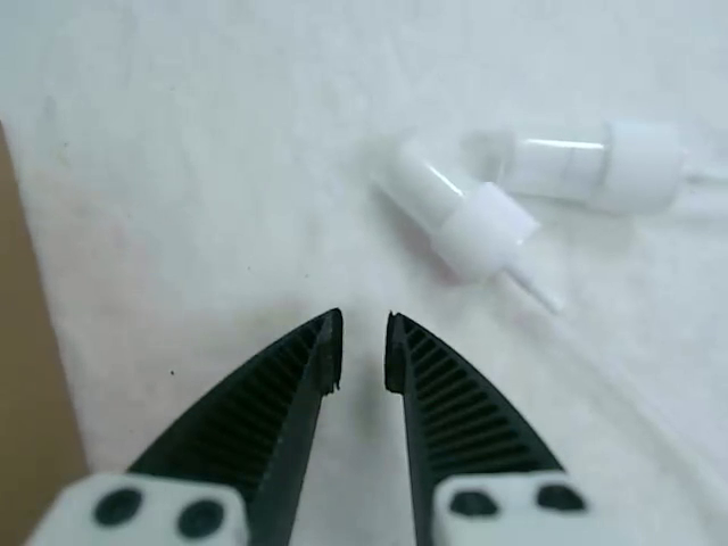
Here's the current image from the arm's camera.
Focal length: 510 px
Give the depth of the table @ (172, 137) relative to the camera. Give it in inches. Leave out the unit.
6.3
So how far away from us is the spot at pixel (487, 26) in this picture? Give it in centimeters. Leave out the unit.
15.8
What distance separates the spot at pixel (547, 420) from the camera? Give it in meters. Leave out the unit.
0.136
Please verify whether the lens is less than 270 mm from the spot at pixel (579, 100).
Yes
